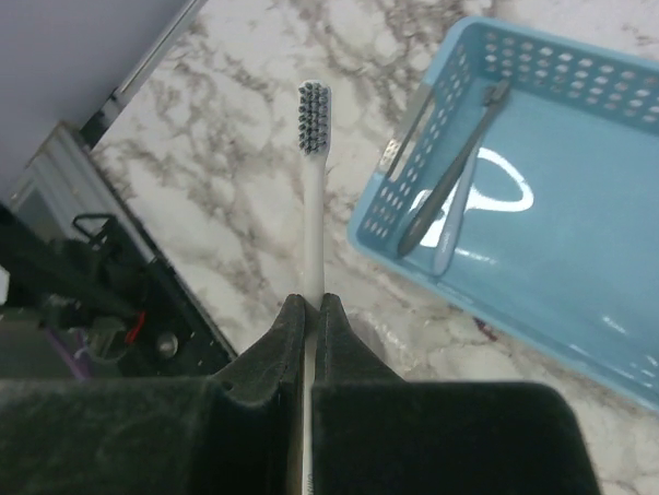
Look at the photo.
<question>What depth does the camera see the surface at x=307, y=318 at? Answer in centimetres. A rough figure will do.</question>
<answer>12 centimetres</answer>
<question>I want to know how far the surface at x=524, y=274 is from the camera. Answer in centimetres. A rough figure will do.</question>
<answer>37 centimetres</answer>
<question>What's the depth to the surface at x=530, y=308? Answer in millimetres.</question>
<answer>368 millimetres</answer>
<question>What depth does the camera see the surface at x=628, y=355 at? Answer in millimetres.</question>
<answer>337 millimetres</answer>
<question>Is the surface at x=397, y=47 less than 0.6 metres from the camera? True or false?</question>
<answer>True</answer>
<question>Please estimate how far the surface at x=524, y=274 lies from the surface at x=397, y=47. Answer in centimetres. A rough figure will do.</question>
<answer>27 centimetres</answer>
